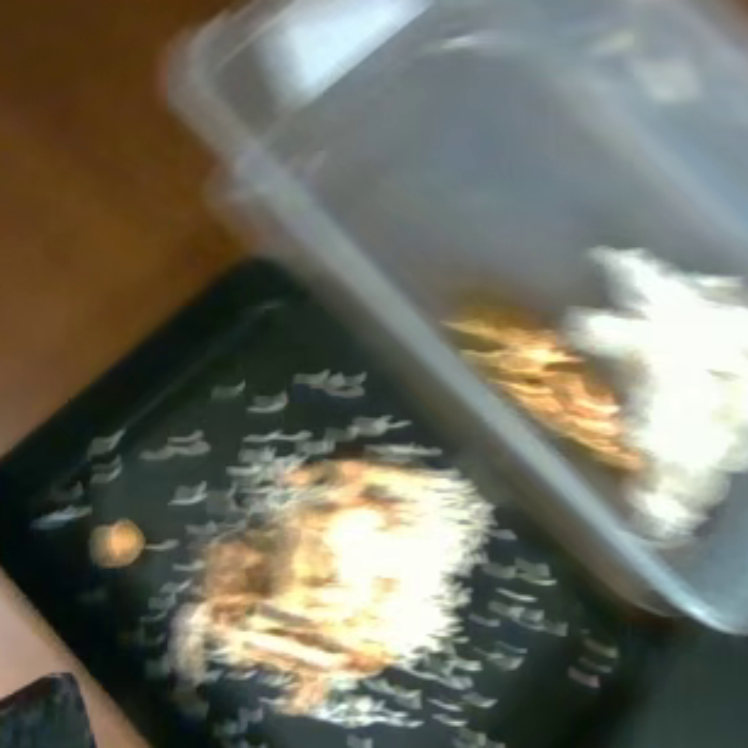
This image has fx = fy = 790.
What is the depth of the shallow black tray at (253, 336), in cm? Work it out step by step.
True size ≈ 19.4 cm
Edge pixels: (147, 736), (462, 454)
Size in the image = √((462 - 147)² + (736 - 454)²) = 423 px
Distance = focal length · true size / size in the image = 790 · 19.4 / 423 = 36.2 cm
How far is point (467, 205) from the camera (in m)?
0.41
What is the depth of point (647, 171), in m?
0.42
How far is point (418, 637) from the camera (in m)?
0.38
